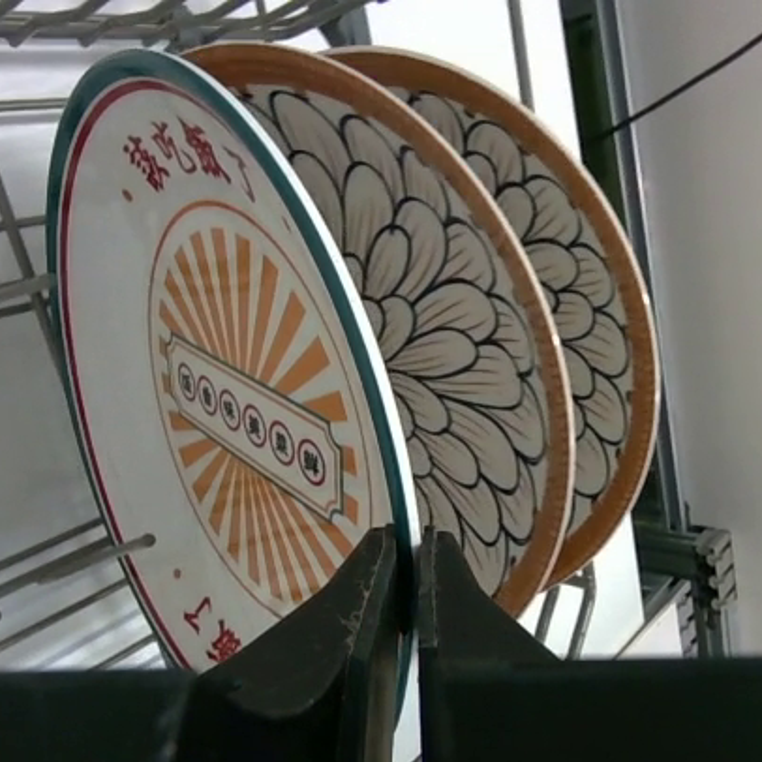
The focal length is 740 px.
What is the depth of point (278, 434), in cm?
18.4
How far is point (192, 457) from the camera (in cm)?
22.0
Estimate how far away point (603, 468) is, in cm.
24.3
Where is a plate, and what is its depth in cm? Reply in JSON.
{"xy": [440, 267], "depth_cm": 21.1}
